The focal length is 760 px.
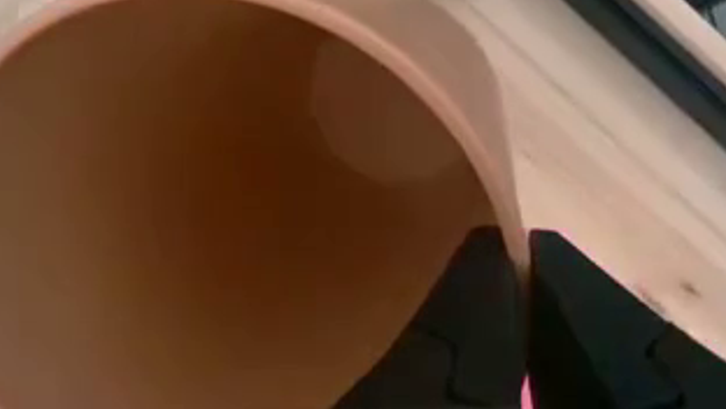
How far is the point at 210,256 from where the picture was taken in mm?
165

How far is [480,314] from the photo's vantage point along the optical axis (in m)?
0.078

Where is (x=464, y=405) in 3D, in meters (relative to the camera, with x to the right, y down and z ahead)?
(0.008, 0.016, 0.061)

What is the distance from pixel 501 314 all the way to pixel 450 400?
18 millimetres

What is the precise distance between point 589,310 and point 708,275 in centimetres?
33.9

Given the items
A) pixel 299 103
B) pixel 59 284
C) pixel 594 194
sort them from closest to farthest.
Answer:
pixel 59 284
pixel 299 103
pixel 594 194

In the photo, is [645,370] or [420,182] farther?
[420,182]

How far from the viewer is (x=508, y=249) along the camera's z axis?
3.72 inches

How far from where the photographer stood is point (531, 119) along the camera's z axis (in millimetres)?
381

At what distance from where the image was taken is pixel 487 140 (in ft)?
0.319

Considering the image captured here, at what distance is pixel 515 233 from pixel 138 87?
80 millimetres

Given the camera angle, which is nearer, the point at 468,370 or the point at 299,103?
the point at 468,370

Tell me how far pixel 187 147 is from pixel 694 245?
0.987ft

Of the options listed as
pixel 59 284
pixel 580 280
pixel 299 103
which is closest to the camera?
pixel 580 280

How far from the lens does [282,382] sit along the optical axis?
0.146 m

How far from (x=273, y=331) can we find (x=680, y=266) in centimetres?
28.7

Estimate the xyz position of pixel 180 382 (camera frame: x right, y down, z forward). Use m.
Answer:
(-0.031, 0.030, 0.139)

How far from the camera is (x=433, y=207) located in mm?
195

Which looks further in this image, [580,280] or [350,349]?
[350,349]

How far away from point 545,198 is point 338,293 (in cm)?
23.5

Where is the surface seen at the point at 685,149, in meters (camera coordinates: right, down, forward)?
(0.167, -0.028, 0.373)

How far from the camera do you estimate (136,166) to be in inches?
5.89

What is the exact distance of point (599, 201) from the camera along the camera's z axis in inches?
15.03
